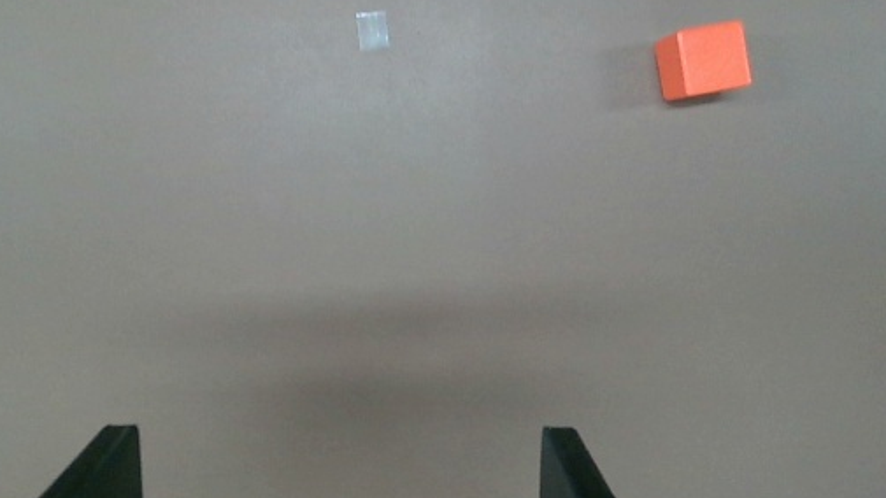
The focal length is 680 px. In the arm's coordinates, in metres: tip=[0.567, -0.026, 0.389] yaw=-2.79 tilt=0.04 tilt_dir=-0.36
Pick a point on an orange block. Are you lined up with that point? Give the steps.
Orange block: at (702, 62)
Spot straight below the gripper: (390, 231)
Offset right in the picture ~ 0.237 m
Offset up in the picture ~ 0.129 m
Picture right, in the arm's axes = (cos(yaw), sin(yaw)) = (cos(-2.79), sin(-2.79)) = (-0.939, -0.344)
Picture up, in the arm's axes = (-sin(yaw), cos(yaw)) = (0.344, -0.939)
Move = offset right * picture right + offset up * picture up = 0.237 * (-0.939, -0.344) + 0.129 * (0.344, -0.939) = (-0.178, -0.203) m
Goal = tip + move = (0.567, -0.026) + (-0.178, -0.203) = (0.389, -0.229) m
Length of the move = sqrt((-0.178)**2 + (-0.203)**2) = 0.270 m
Lined up (within 0.02 m)? 0.270 >= 0.02, so no
